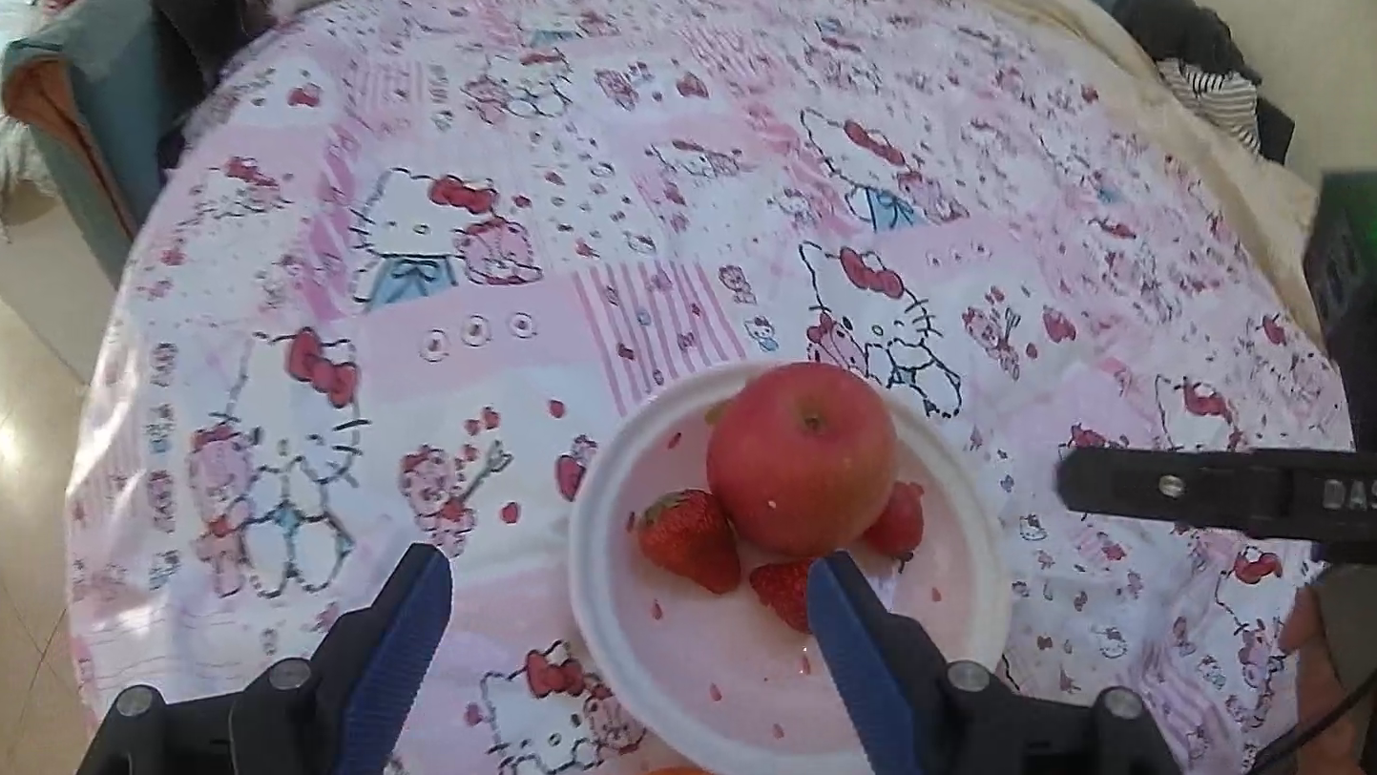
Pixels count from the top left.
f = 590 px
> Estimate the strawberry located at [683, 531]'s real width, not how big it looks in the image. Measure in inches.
1.7 inches
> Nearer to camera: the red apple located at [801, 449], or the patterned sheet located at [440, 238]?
the red apple
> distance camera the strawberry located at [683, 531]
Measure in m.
0.227 meters
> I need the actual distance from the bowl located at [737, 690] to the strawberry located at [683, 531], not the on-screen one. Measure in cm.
7.0 centimeters
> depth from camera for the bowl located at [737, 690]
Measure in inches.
8.4 inches
